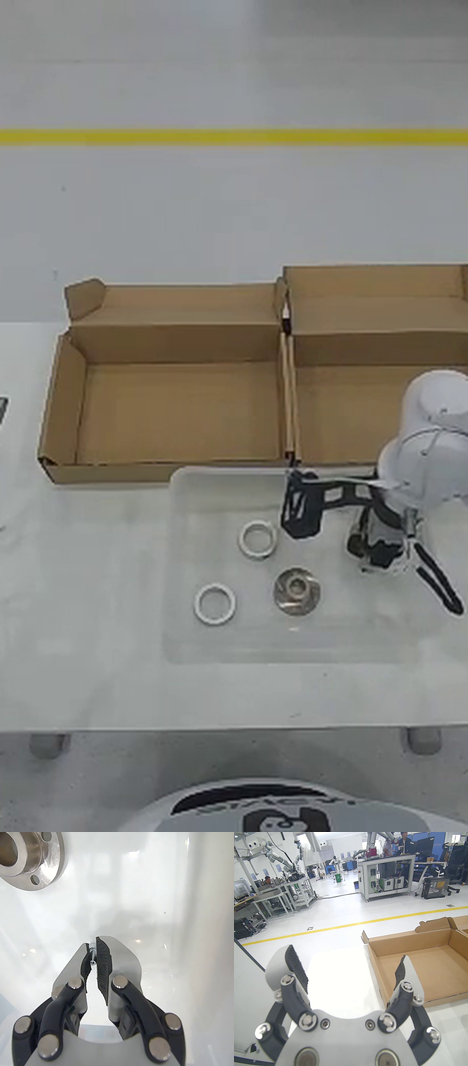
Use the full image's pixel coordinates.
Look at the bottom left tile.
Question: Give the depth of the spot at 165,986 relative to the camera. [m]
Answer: approximately 0.174 metres

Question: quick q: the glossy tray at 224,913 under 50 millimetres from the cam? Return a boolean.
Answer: false

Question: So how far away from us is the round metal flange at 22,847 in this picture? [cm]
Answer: approximately 7.4 centimetres

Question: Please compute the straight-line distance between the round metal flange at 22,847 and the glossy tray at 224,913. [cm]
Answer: approximately 14.3 centimetres

